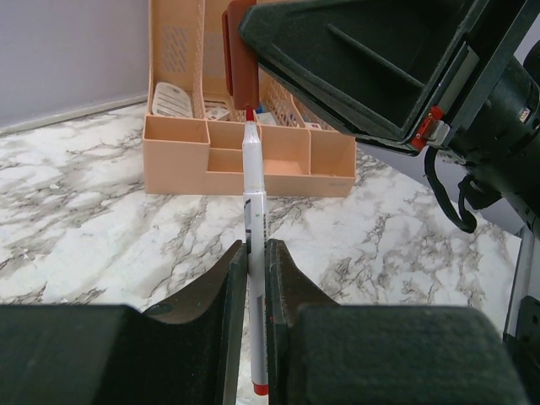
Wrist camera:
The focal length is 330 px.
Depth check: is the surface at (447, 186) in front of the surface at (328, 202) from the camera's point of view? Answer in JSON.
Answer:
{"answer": false}
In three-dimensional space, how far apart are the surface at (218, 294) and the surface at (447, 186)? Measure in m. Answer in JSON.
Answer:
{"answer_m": 0.68}
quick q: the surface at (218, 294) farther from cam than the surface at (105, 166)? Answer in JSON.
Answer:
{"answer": false}
